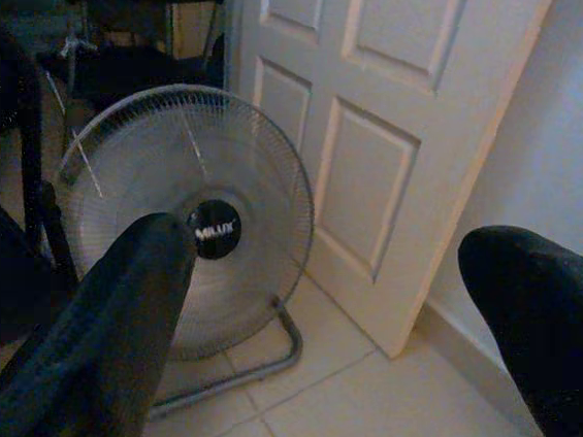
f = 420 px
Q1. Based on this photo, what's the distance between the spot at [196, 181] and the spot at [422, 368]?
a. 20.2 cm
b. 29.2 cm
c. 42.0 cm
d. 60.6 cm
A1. d

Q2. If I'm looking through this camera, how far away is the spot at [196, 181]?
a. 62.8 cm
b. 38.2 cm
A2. a

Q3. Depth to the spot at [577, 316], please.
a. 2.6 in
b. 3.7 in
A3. a

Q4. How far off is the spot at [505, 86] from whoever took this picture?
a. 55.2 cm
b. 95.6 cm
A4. a

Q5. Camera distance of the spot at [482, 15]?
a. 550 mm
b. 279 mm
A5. a

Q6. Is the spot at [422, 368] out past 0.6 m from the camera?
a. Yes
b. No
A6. a

